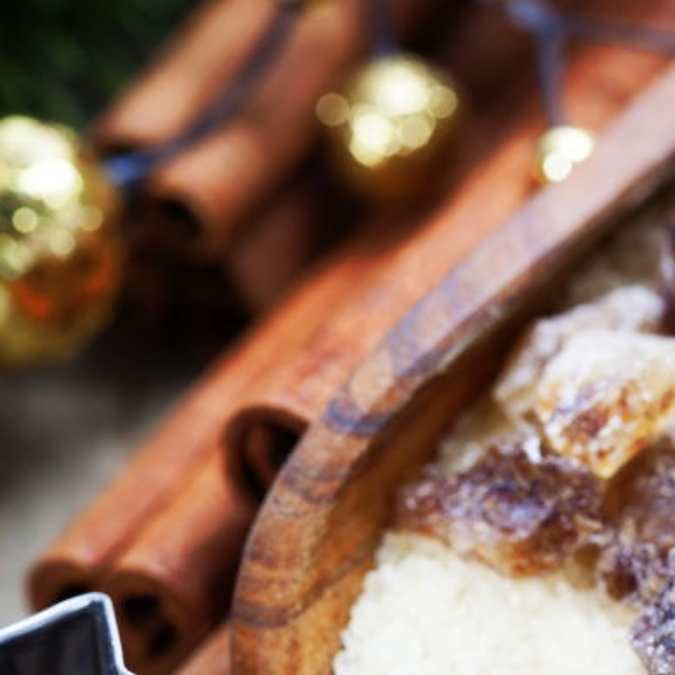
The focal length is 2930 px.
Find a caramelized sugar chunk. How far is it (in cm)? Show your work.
Location: (507, 509)
Endpoints: (398, 505), (599, 511)
Apparent span = √((599 − 398)² + (511 − 505)²) = 201 px
Actual span ≈ 1.5 cm
Depth = focal length × actual span / apparent span = 2930 × 1.5 / 201 = 21.9 cm
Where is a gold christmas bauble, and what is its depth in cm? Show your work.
Location: (393, 127)
Endpoints: (358, 193), (427, 61)
Apparent span = √((427 − 358)² + (193 − 61)²) = 149 px
Actual span ≈ 1.3 cm
Depth = focal length × actual span / apparent span = 2930 × 1.3 / 149 = 25.6 cm
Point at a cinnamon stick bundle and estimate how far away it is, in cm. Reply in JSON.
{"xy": [195, 464], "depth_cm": 23.8}
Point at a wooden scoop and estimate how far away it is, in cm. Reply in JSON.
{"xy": [471, 349], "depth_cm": 21.9}
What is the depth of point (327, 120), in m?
0.257
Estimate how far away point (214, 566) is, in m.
0.229
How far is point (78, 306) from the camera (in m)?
0.249
